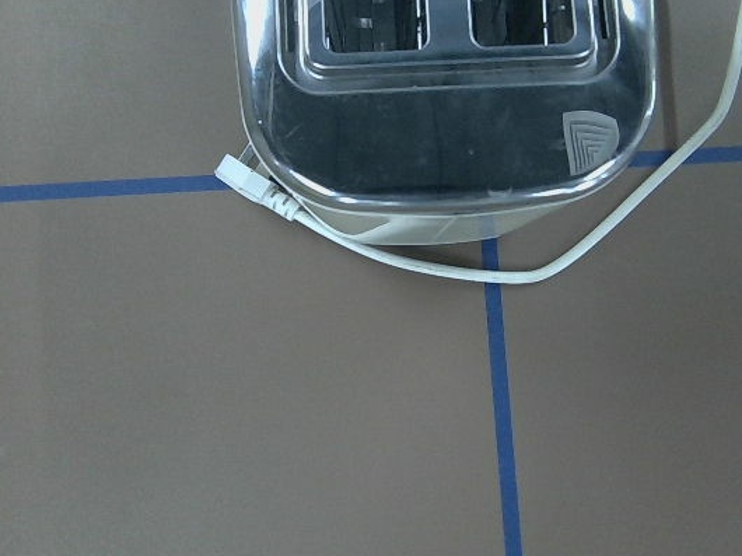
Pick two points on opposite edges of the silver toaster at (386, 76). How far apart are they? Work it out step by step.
Actual span ≈ 15.0 cm
Edges: (238, 76), (655, 76)
Span in the image = 655 − 238 = 417 px
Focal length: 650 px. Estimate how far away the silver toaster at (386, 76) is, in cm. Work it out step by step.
Distance = focal length × actual span ÷ span in the image = 650 × 15.0 ÷ 417 = 23.4 cm
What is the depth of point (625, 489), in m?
0.392
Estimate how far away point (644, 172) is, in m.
0.415
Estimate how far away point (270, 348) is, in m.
0.402
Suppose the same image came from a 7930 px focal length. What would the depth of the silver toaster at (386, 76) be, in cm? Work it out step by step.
Distance = focal length × actual span ÷ span in the image = 7930 × 15.0 ÷ 417 = 285.3 cm
